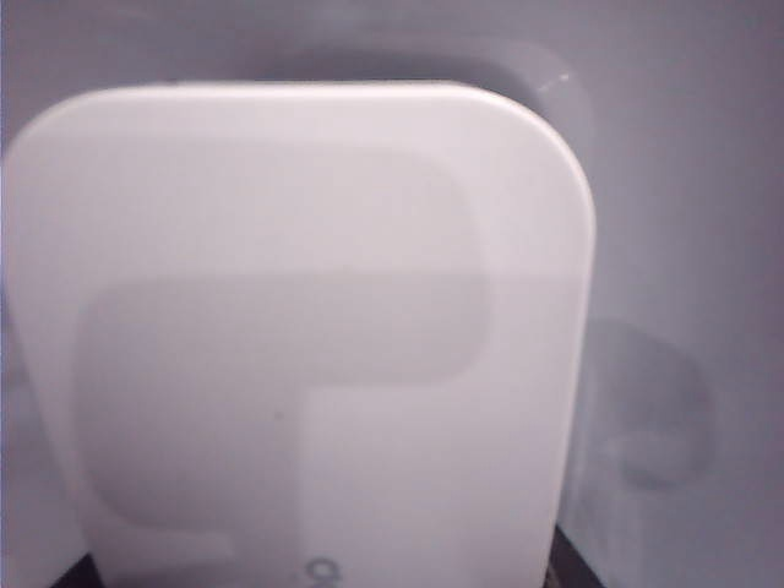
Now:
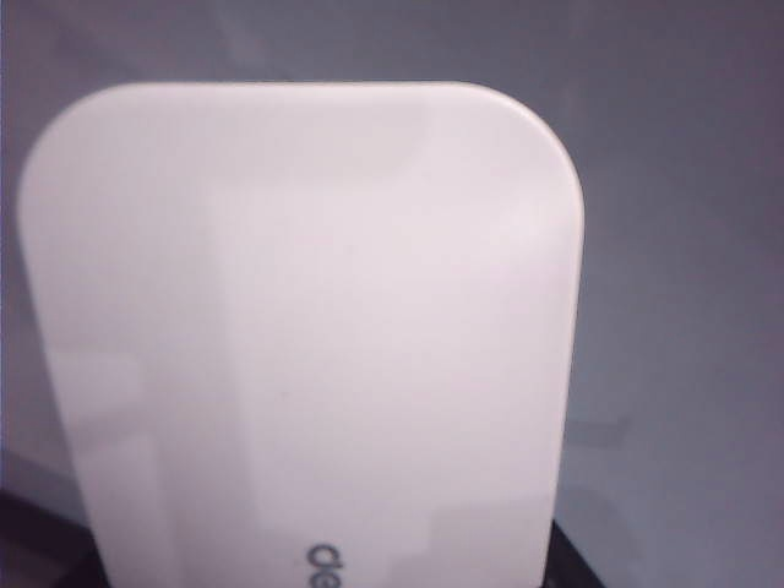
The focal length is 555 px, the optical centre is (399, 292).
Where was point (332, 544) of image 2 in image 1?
moved
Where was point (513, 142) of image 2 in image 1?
moved
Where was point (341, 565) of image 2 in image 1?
moved
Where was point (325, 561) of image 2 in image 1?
moved
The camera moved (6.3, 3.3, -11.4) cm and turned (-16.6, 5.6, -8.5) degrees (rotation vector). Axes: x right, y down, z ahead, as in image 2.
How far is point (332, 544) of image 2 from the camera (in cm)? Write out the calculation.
Match in image 1: it moved, so can't triangulate
Depth by eye ≈ 7.8 cm
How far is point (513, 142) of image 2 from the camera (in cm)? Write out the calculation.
Match in image 1: it moved, so can't triangulate
Depth by eye ≈ 6.4 cm
